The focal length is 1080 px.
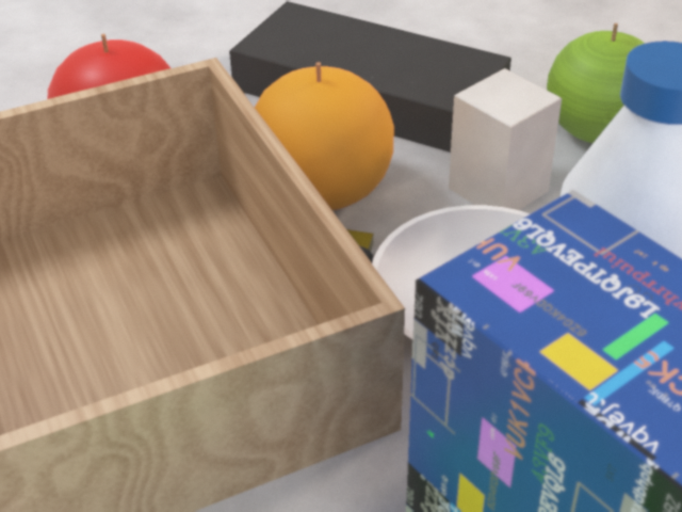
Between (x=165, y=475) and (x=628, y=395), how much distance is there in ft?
0.69

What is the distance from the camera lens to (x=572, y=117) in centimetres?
59.8

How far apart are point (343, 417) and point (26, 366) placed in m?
0.15

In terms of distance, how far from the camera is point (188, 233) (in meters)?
0.56

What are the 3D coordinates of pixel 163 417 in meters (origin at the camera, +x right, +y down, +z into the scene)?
(-0.065, 0.059, 0.396)

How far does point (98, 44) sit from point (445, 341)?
0.35 m

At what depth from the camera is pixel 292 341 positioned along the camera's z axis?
16.00 inches

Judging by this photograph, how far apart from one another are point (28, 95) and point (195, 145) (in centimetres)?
15.3

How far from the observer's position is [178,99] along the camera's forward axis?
0.56m

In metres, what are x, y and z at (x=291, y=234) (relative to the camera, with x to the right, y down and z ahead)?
(-0.023, -0.010, 0.508)

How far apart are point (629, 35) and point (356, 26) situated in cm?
16.9

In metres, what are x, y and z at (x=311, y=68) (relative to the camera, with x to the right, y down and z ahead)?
(-0.015, -0.097, 0.560)

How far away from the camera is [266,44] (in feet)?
2.16

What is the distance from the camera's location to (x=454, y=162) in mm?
580

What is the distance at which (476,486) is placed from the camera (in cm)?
32.5

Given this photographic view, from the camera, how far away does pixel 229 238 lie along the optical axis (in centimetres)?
56.1

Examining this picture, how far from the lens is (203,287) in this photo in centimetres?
53.4
